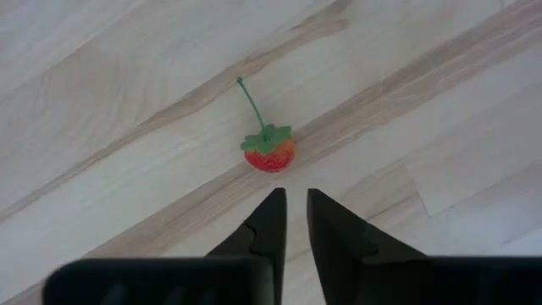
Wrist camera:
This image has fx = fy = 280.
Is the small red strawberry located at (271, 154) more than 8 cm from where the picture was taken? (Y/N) Y
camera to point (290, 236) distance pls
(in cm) Roughly 17.1 cm.
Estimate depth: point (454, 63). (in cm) Looks like 14.8 cm.
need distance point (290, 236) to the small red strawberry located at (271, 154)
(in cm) Best guess: 6.1 cm.
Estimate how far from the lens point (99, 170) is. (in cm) 15.4 cm.
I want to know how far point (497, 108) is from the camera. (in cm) Approximately 15.6 cm.
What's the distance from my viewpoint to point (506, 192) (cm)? Roughly 17.1 cm from the viewpoint.
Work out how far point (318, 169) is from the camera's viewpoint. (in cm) Close to 16.1 cm.
